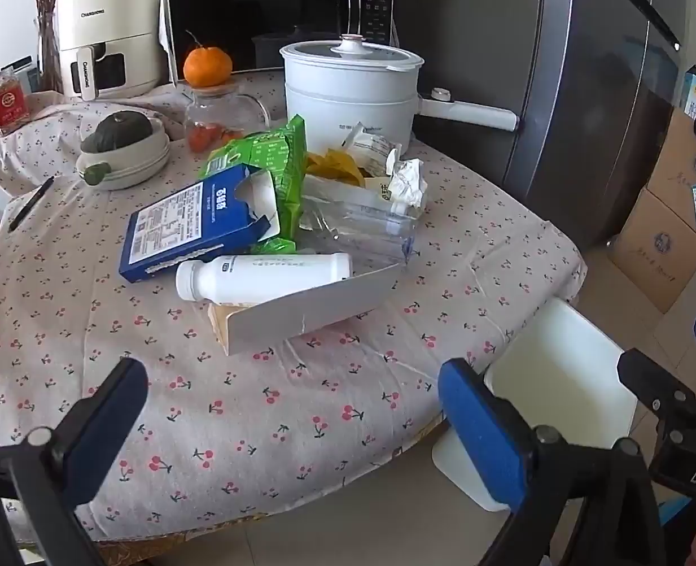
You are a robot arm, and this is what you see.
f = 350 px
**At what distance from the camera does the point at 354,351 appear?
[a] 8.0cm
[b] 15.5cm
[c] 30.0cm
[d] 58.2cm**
c

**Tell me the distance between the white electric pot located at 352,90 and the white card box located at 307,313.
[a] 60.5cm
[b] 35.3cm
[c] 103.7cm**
b

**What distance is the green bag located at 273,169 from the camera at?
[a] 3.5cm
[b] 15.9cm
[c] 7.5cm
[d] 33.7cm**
d

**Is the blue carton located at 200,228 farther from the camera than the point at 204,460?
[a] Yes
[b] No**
a

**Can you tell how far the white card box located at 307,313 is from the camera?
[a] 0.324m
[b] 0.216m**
b

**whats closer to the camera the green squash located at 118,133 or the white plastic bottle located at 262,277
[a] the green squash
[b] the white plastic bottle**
b

